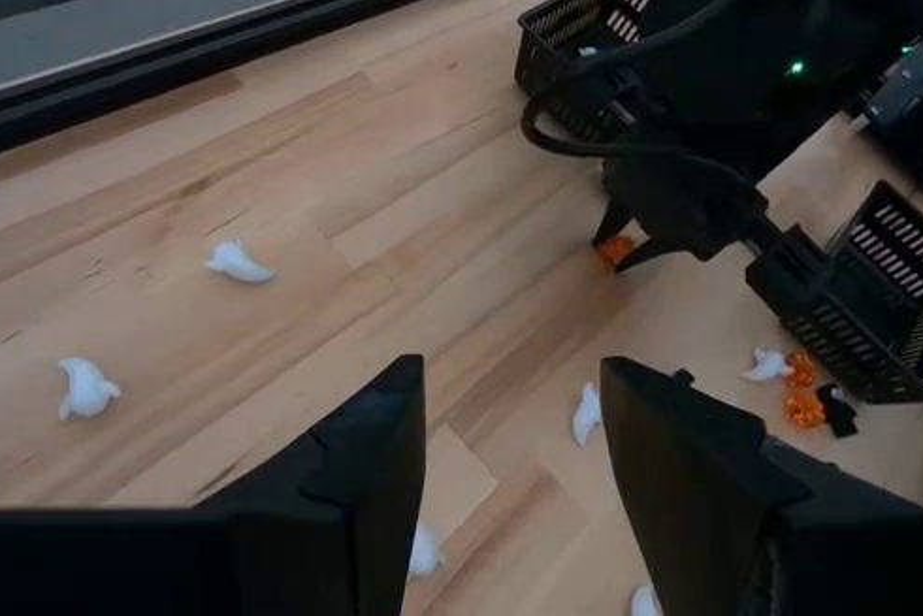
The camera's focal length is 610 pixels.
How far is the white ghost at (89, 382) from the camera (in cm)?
26.5
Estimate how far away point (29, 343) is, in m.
0.27
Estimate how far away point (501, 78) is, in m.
0.46
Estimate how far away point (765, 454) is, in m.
0.07
